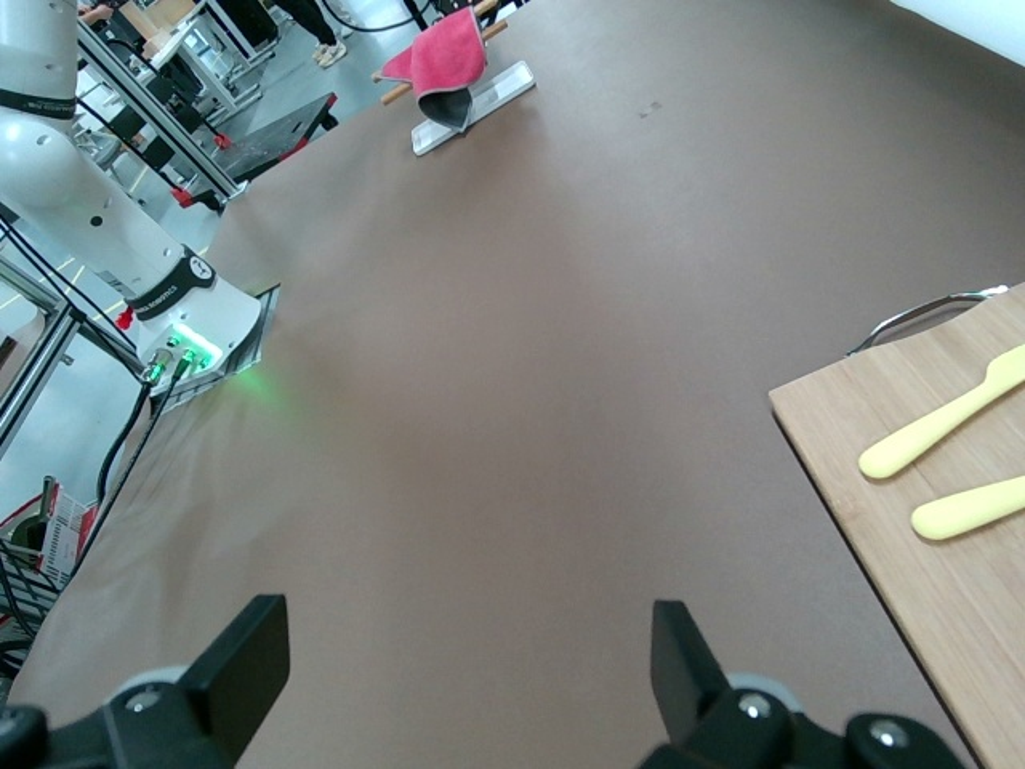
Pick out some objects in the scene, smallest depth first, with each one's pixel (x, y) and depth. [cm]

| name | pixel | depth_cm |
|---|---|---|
| wooden cutting board | [958, 604] | 33.2 |
| yellow plastic utensil | [960, 513] | 35.3 |
| yellow plastic utensil | [884, 458] | 38.6 |
| pink cloth | [447, 56] | 97.0 |

